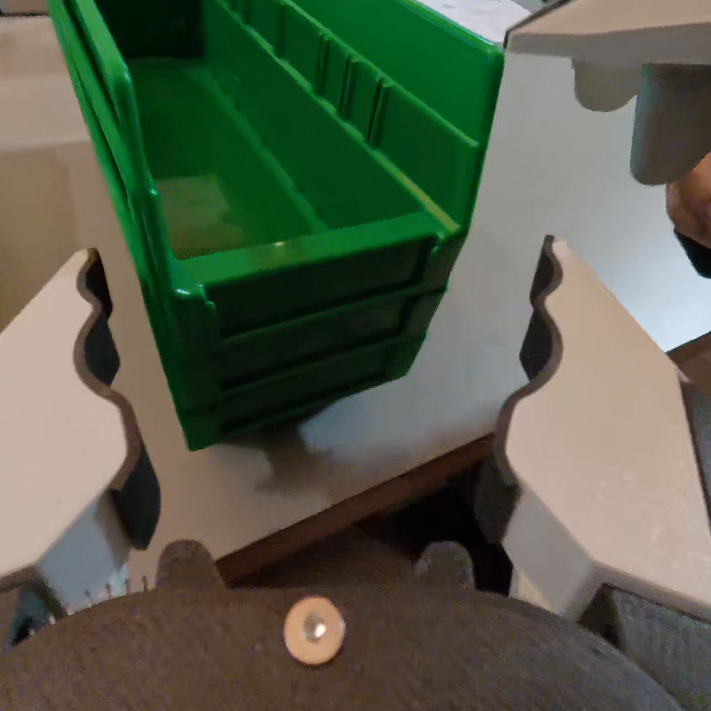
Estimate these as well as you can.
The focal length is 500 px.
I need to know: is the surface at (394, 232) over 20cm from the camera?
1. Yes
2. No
2.

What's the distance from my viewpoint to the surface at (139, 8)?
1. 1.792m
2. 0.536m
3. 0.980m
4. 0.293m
4.

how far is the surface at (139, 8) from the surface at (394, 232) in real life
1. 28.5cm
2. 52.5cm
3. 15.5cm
1.

